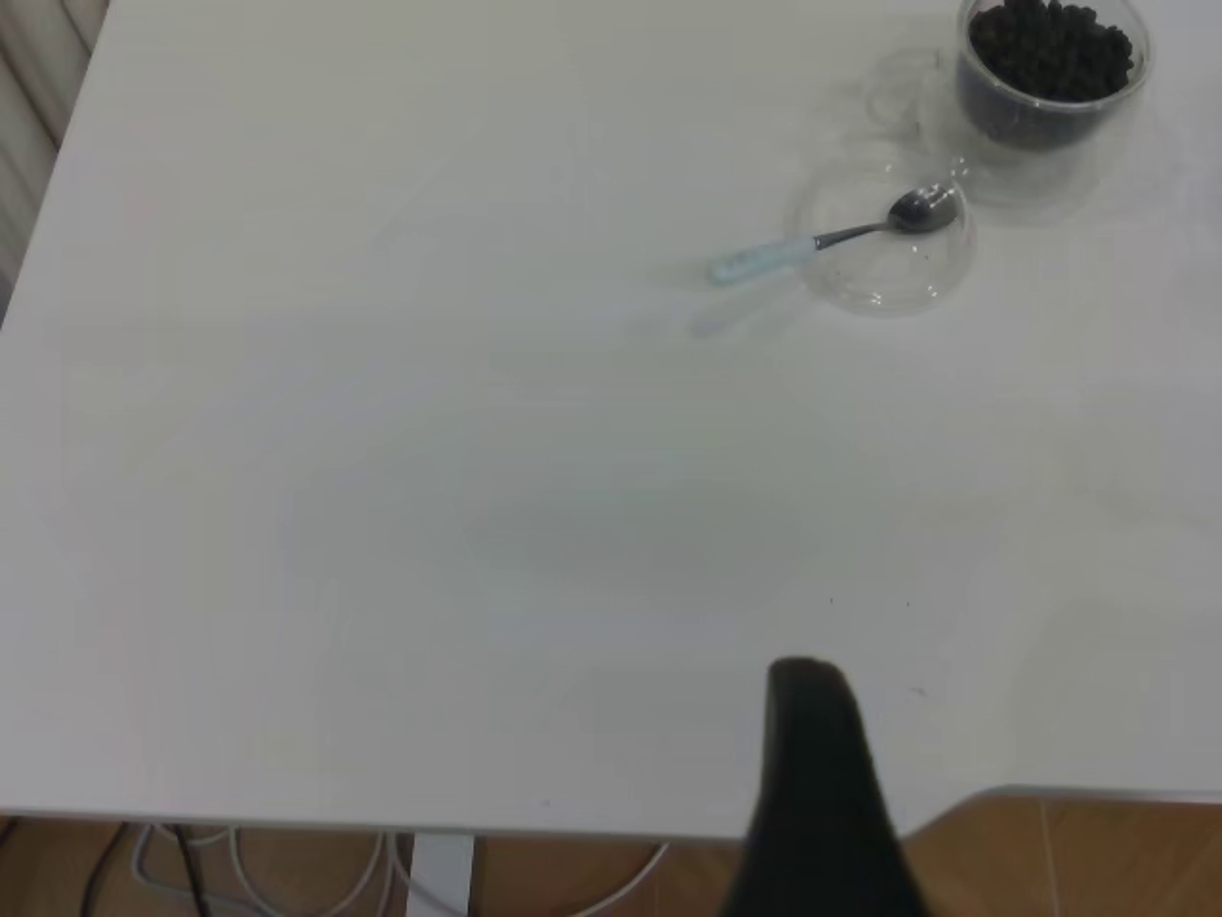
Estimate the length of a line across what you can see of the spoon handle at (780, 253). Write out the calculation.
Real size: about 8.8 cm
Edges: (708, 276), (878, 223)
Size in the image = sqrt((878 - 708)^2 + (276 - 223)^2) = 178 px
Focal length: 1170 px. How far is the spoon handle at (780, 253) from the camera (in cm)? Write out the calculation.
Depth = focal length * real size / size in the image = 1170 * 8.8 / 178 = 57.8 cm
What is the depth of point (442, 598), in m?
0.482
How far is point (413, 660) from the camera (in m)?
0.471
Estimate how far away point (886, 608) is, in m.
0.482
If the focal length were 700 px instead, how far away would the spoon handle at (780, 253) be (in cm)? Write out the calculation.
Depth = focal length * real size / size in the image = 700 * 8.8 / 178 = 34.6 cm
